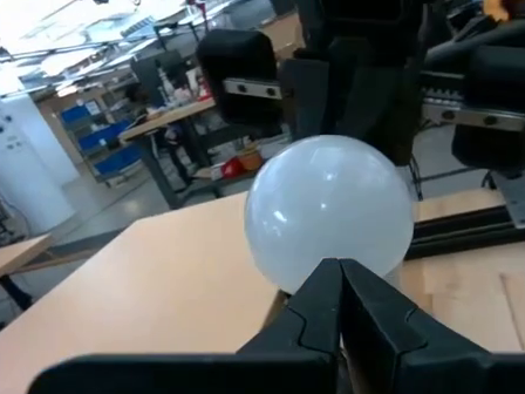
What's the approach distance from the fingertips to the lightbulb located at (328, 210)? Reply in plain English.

Measured along the approach axis, the fingertips are short of the lightbulb located at (328, 210) by 2.1 centimetres.

